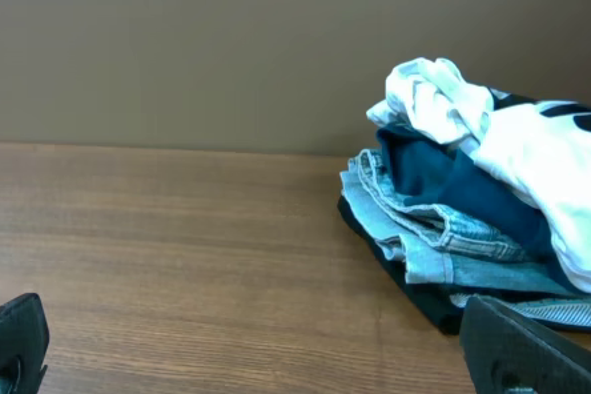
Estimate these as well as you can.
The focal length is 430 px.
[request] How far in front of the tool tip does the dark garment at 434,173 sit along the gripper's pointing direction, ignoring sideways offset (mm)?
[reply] 267 millimetres
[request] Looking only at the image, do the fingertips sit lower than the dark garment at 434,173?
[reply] yes
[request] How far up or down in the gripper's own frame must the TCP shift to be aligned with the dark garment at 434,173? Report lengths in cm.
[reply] down by 9.7 centimetres
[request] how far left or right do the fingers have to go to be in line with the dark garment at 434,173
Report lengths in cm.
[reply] right by 14.8 centimetres
